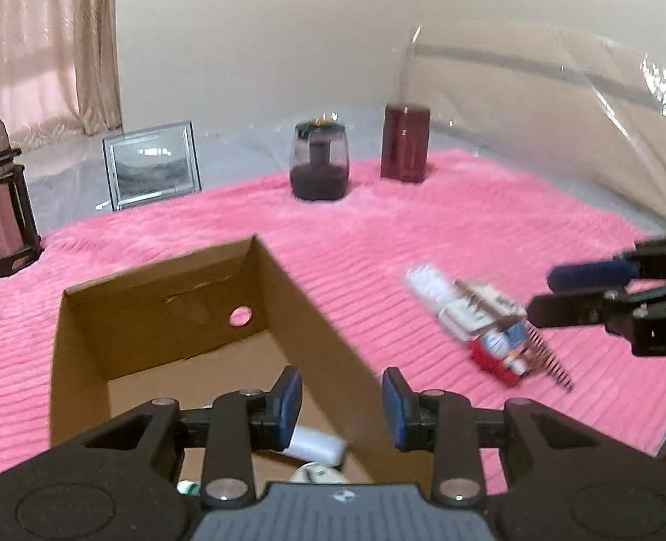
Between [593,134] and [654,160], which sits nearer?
[654,160]

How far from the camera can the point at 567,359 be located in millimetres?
424

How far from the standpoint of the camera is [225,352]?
43.5cm

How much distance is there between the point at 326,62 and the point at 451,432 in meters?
1.639

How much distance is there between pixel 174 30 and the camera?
112.3 centimetres

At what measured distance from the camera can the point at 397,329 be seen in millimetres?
470

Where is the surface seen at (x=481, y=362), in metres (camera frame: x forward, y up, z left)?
(0.407, -0.100, -0.162)

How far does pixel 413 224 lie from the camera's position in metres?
0.711

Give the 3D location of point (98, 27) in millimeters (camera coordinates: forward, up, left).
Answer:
(1423, 1182, 1149)

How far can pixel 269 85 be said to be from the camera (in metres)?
1.398

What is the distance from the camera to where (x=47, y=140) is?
158.3 centimetres

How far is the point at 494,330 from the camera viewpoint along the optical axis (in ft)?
1.498

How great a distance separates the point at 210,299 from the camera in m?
0.406

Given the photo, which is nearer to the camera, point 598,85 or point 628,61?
point 628,61

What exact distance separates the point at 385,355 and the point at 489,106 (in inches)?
49.60

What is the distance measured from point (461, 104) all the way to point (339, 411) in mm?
1463

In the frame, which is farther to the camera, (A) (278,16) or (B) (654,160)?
(A) (278,16)

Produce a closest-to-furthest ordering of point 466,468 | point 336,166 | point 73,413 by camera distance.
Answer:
point 466,468 → point 73,413 → point 336,166

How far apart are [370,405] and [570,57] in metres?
1.335

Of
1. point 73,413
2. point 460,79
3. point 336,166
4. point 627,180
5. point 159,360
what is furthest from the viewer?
point 460,79

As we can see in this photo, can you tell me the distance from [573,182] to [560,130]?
19.1 centimetres

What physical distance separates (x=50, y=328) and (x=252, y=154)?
0.796 metres

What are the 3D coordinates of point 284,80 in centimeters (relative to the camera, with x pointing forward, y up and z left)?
(141.7, 73.7, 19.0)
